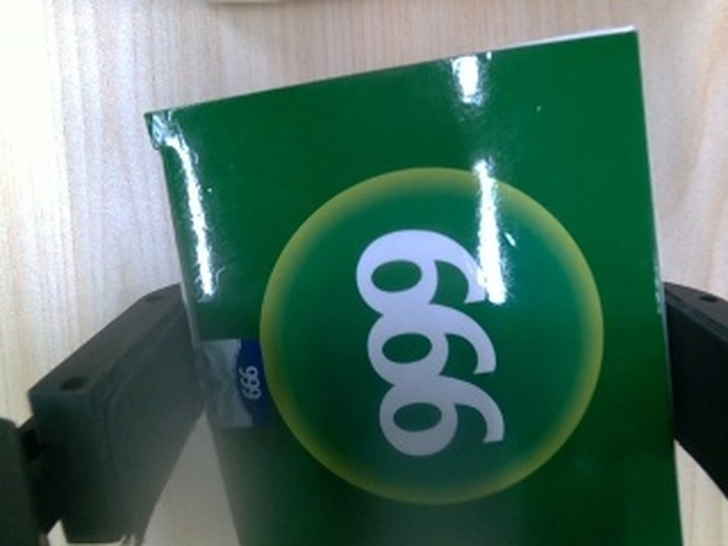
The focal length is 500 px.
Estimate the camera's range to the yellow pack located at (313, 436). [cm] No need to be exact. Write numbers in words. not in the image
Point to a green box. (433, 342)
